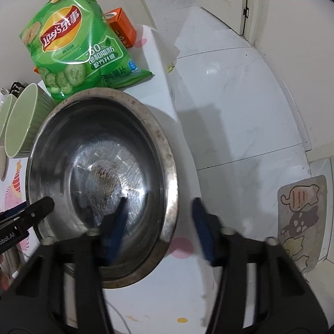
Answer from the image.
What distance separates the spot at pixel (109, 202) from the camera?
6.4 inches
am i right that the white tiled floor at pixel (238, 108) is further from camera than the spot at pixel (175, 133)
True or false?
true
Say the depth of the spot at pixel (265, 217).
28.8 inches
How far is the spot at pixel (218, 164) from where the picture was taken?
32.3 inches
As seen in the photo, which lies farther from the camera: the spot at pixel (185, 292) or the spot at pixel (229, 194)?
the spot at pixel (229, 194)
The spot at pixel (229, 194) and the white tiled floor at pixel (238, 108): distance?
19.7 inches
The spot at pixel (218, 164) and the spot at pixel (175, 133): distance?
28.4 inches
